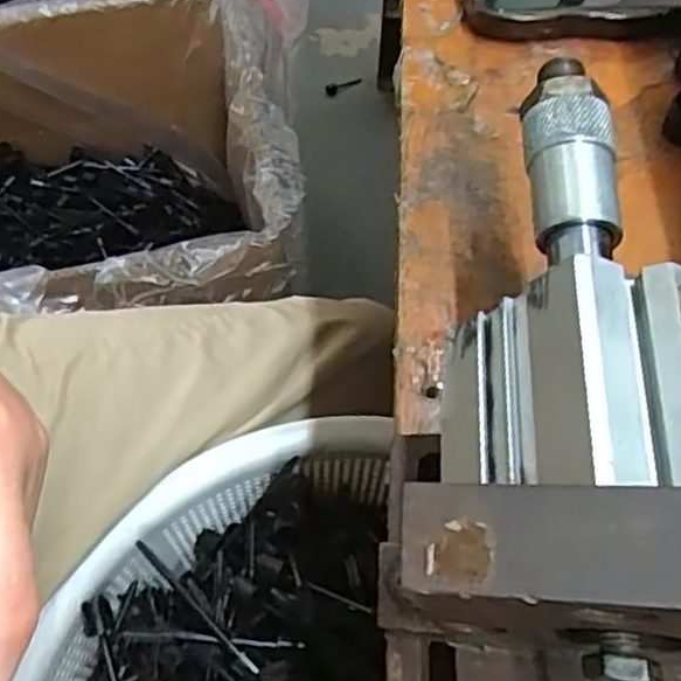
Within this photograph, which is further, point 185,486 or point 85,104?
point 85,104

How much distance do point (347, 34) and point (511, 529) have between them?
125.3 cm

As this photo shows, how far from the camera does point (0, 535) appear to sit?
160 millimetres

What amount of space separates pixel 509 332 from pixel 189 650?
267 millimetres

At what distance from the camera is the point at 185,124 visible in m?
0.842

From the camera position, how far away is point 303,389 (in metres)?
0.463

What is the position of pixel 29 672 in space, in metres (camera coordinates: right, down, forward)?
(-0.154, 0.163, 0.393)

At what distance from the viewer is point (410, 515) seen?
153 mm

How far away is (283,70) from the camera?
2.563 ft

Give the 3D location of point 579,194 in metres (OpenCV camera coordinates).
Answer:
(0.062, -0.039, 0.211)

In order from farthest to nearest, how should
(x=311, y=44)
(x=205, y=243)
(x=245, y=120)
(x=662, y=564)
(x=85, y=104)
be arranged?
(x=311, y=44), (x=85, y=104), (x=245, y=120), (x=205, y=243), (x=662, y=564)

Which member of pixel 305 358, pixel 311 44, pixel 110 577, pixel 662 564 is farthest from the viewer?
pixel 311 44

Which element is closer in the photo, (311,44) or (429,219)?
(429,219)

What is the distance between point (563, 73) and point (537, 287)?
82 mm

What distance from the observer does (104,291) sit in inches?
22.79

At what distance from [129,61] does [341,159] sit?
2.174 ft

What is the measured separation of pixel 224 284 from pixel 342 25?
87.4 centimetres

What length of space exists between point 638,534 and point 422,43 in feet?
0.810

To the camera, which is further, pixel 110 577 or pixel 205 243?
pixel 205 243

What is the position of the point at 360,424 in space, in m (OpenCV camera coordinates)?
(0.010, 0.045, 0.443)

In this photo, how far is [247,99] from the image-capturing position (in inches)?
25.80

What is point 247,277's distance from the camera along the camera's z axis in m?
0.603

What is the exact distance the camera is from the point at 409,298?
0.915 feet
